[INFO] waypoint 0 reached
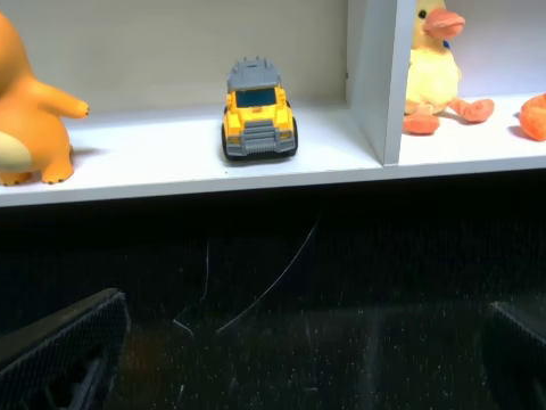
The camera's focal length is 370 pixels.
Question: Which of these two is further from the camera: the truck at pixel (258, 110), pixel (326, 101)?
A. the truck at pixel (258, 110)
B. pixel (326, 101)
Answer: B. pixel (326, 101)

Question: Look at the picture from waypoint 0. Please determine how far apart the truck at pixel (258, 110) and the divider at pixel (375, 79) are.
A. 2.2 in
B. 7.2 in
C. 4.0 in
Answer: C. 4.0 in

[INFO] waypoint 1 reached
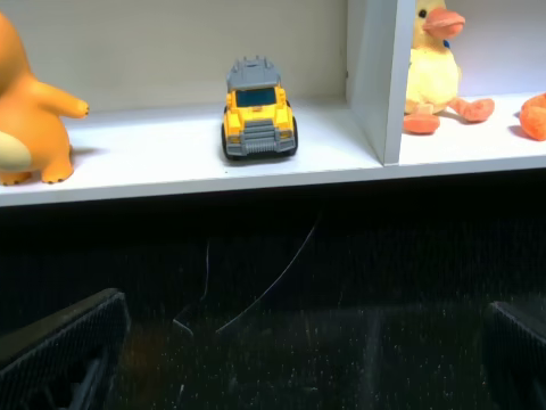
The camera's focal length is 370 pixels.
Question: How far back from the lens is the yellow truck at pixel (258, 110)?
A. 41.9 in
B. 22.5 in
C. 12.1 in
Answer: C. 12.1 in

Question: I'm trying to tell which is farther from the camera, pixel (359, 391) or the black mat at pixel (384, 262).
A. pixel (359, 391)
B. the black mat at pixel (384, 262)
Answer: B. the black mat at pixel (384, 262)

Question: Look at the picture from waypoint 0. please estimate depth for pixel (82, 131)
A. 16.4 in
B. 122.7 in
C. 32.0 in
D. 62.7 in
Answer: A. 16.4 in

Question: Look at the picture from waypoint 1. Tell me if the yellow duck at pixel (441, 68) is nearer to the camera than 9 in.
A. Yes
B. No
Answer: B. No

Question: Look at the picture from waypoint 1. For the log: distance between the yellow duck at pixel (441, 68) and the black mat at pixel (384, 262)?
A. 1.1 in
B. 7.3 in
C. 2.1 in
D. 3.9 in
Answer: B. 7.3 in

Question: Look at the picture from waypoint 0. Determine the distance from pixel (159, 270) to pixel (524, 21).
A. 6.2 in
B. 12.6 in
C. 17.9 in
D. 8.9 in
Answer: C. 17.9 in

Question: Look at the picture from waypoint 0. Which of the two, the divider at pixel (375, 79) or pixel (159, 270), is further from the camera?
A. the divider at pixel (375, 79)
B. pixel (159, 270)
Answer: B. pixel (159, 270)

